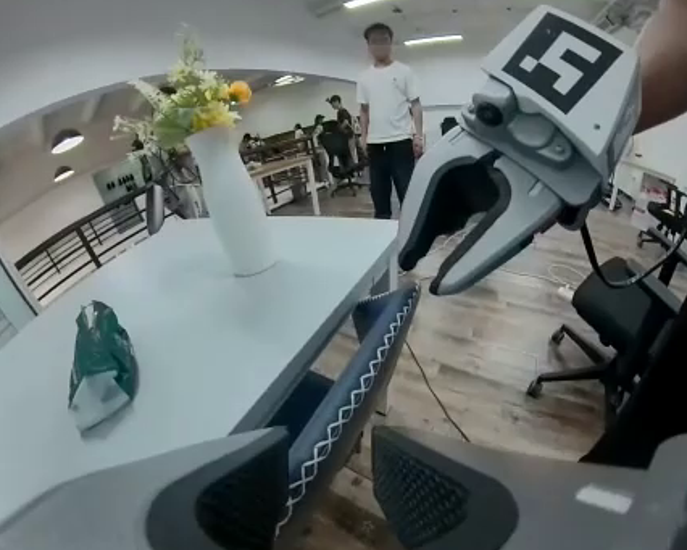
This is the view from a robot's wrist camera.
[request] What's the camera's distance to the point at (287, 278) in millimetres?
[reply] It's about 384 millimeters away.
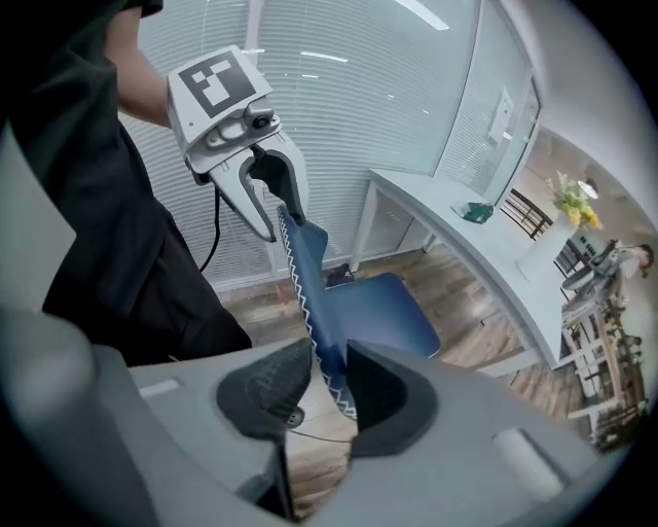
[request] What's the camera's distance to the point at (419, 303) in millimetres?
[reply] It's about 1119 millimeters away.
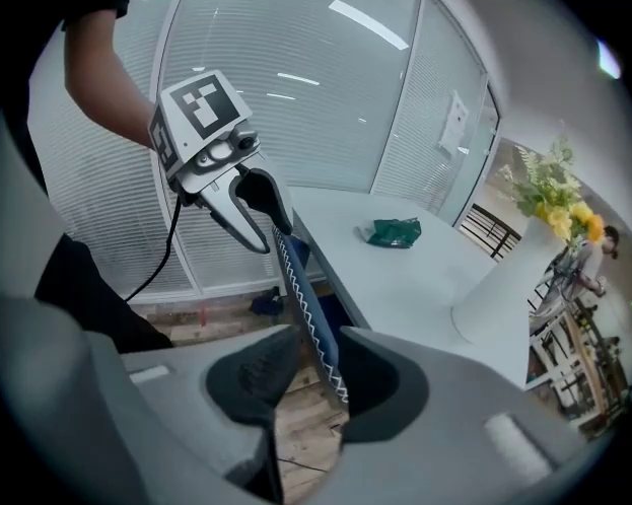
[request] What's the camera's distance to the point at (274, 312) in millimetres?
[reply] It's about 1001 millimeters away.
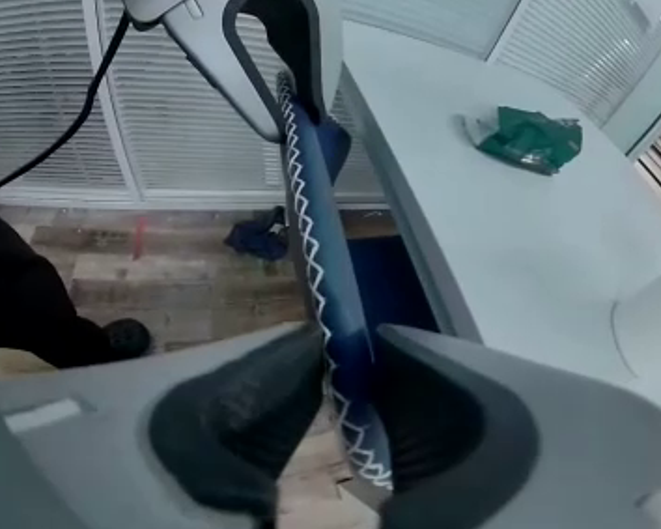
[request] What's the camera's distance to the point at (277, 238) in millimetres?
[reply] It's about 1085 millimeters away.
